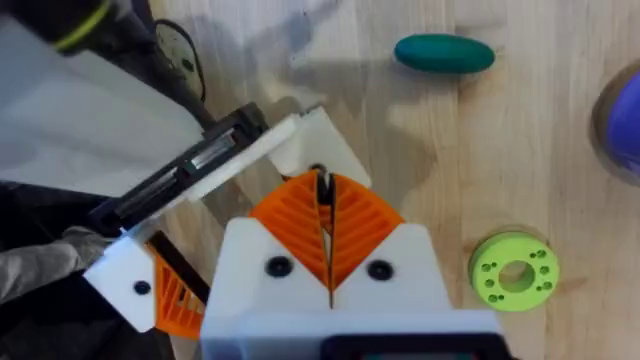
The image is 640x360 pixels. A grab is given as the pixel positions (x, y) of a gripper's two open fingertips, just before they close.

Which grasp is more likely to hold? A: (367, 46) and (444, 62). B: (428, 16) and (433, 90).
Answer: B

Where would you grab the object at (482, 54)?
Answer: [[438, 84], [444, 23]]

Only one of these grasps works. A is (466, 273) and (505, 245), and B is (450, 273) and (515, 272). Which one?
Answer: B

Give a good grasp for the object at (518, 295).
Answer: [[468, 296], [506, 269]]

